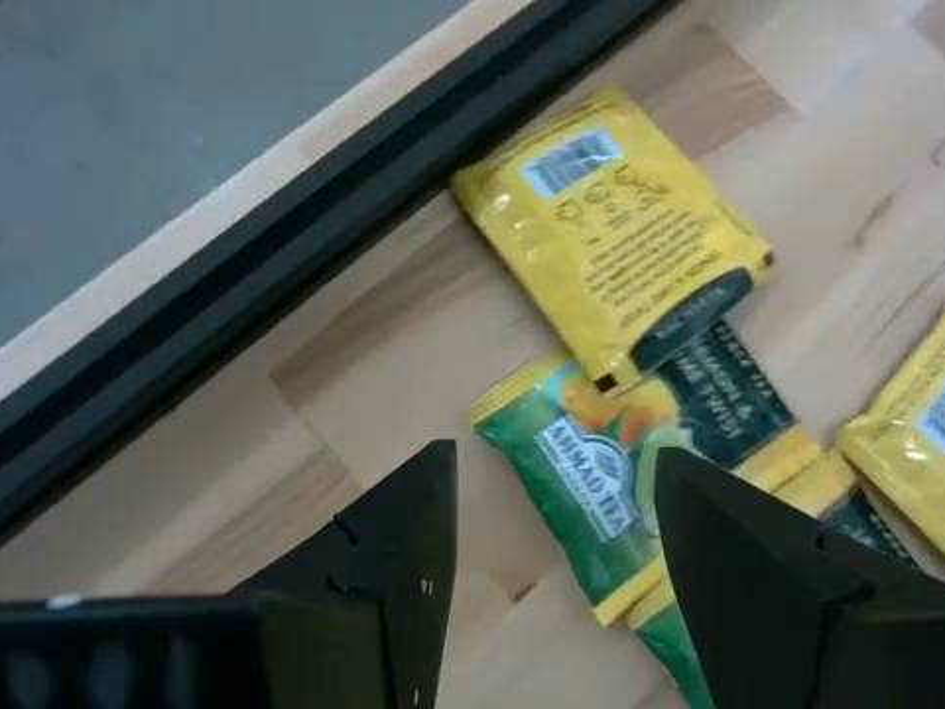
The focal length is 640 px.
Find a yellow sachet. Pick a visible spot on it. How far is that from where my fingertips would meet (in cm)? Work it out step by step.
Where the fingertips would meet: at (566, 472), depth ≈ 11.0 cm
Yellow sachet: at (634, 257), depth ≈ 17.4 cm
Ahead = object depth − fingertip depth = 17.4 − 11.0 = 6.4 cm
Right of the fingertips ≈ 2.5 cm
Down from the fingertips ≈ -4.7 cm
Distance = √(ahead² + right² + down²) = √(6.4² + 2.5² + (-4.7)²) = 8.3 cm
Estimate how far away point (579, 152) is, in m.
0.177
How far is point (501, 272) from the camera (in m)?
0.177
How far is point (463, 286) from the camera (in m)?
0.175
